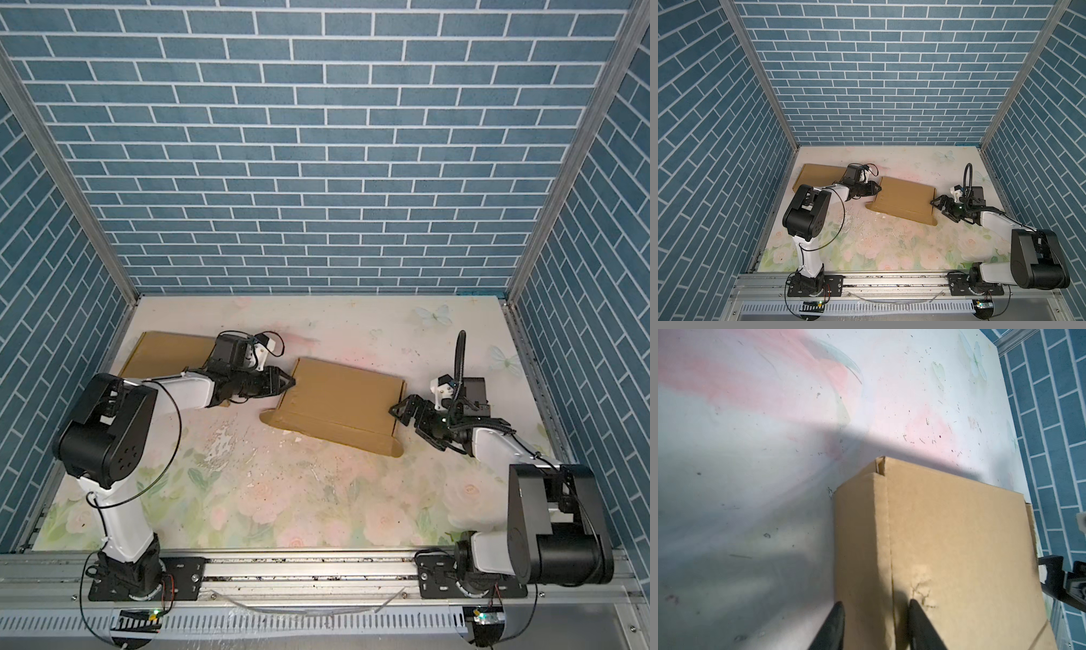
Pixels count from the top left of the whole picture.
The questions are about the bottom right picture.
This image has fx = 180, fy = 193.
For alignment with the box at pixel (957, 551), the direction of travel is right.
The gripper's remaining advance to be level with the box at pixel (957, 551) is 1.7 in.
